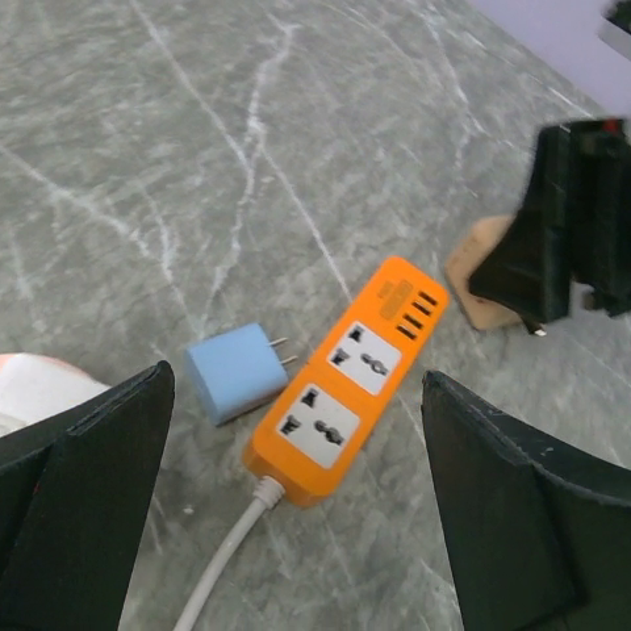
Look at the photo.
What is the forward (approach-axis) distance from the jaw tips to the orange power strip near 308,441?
approx. 3.5 cm

